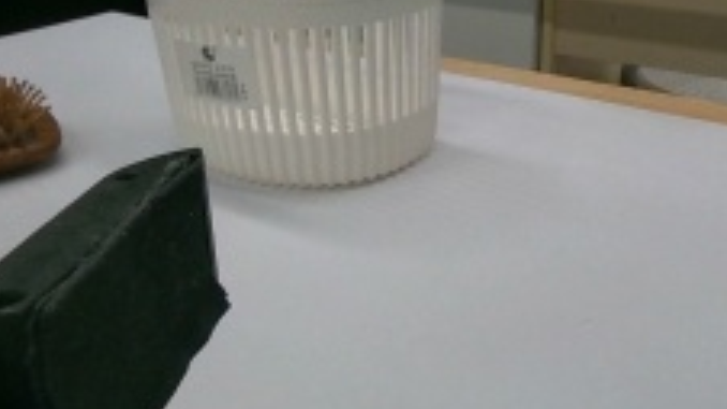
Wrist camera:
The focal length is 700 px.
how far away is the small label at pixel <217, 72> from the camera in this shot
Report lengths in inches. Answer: approximately 12.8 in
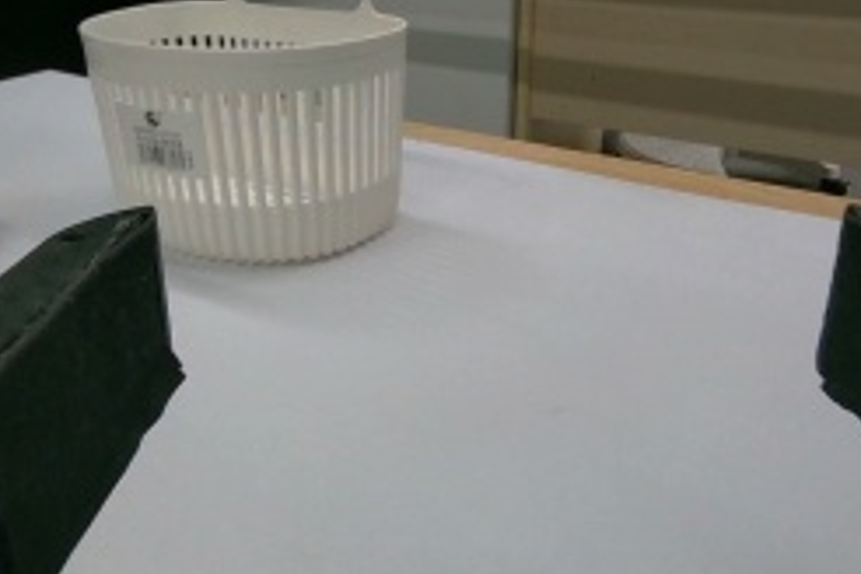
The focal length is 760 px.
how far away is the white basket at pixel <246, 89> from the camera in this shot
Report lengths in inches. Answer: approximately 12.2 in
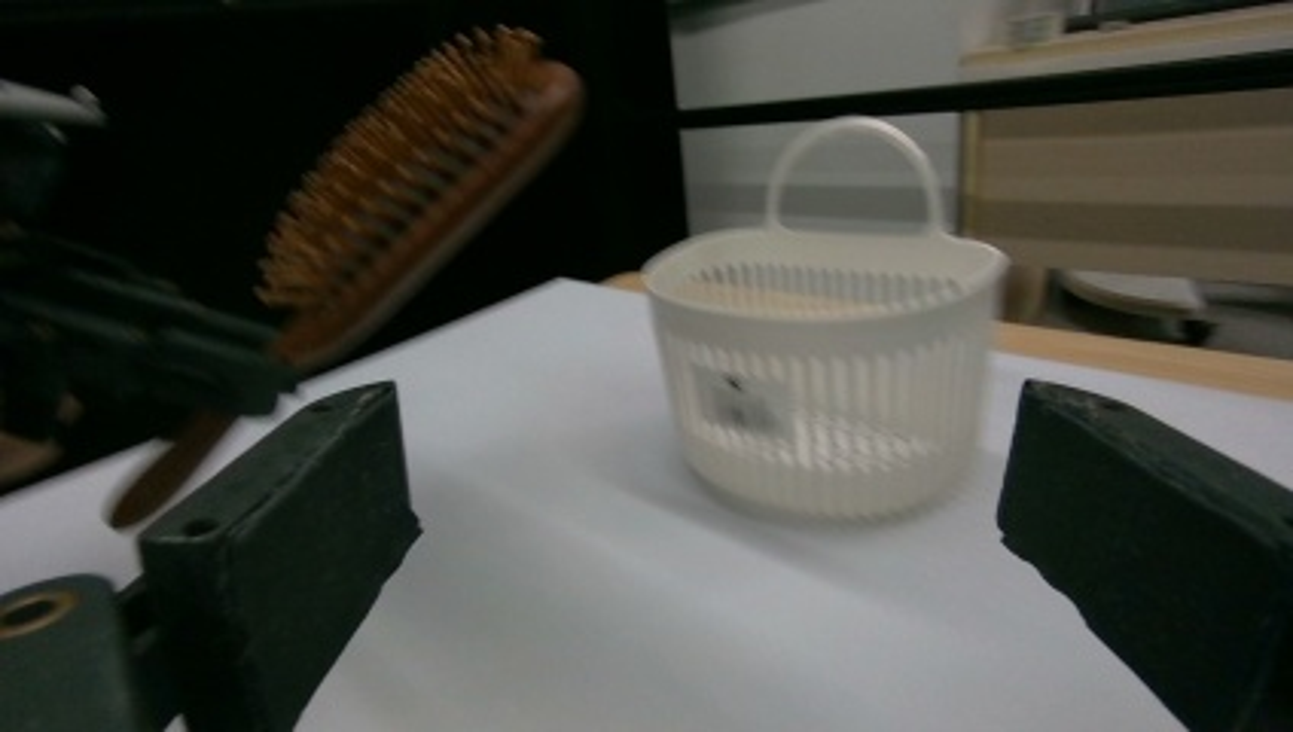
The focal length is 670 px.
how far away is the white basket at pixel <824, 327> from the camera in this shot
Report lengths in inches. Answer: approximately 9.6 in
